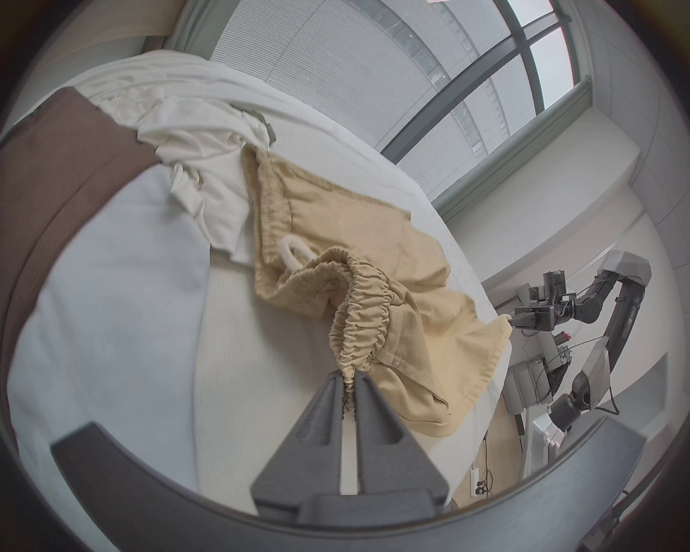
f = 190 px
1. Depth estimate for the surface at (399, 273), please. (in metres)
0.251 m.
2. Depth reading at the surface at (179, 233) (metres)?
0.107 m.
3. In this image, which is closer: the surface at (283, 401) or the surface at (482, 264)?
The surface at (283, 401).
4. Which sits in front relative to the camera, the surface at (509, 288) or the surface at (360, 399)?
The surface at (360, 399).
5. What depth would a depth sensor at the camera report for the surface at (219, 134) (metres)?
0.139 m.
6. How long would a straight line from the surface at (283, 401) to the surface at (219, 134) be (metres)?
0.254 m.
